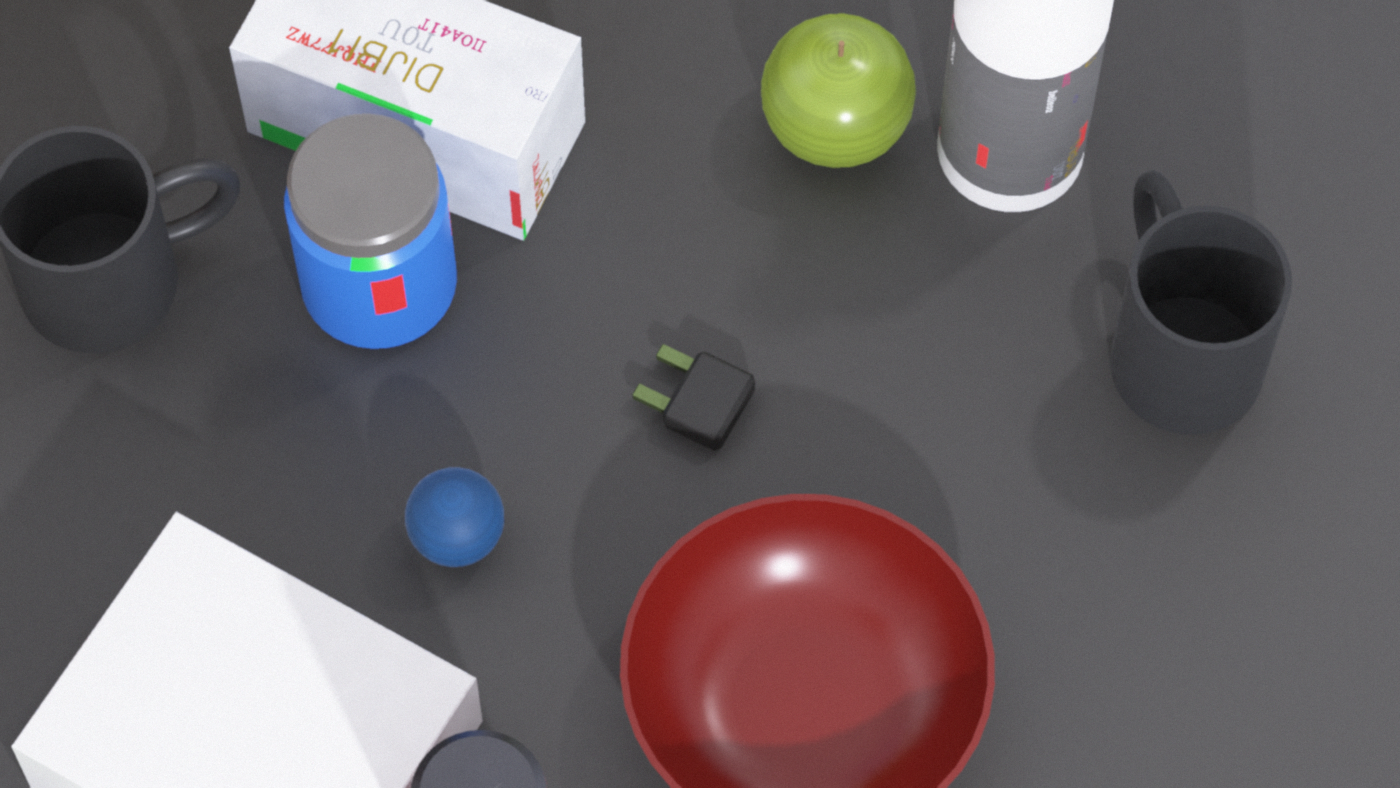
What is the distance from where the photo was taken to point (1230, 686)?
1.640m

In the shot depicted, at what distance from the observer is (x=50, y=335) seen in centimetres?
170.1

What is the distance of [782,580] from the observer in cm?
164.9

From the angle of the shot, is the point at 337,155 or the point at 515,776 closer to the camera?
the point at 515,776

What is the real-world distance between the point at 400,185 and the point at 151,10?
21.9 cm

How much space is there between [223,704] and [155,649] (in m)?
0.038

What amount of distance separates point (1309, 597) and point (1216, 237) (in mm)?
161

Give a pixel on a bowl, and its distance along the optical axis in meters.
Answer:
(807, 652), 1.642 meters

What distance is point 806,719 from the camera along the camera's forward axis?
1629 millimetres

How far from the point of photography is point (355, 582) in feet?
5.444

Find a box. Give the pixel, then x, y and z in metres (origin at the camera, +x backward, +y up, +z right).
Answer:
(428, 80), at (-1.677, 0.137, -0.119)

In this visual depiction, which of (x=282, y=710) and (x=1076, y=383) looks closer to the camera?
(x=282, y=710)

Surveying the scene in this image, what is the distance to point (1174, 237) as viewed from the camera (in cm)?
165.7

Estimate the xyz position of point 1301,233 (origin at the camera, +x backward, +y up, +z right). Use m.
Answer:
(-1.733, 0.073, 0.272)

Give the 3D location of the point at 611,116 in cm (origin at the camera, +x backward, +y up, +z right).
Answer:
(-175.8, 12.7, -4.1)

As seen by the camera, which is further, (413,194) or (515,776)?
(413,194)

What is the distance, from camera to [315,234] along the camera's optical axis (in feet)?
5.321

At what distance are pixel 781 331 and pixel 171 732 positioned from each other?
33.3 centimetres

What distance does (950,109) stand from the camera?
1696 millimetres
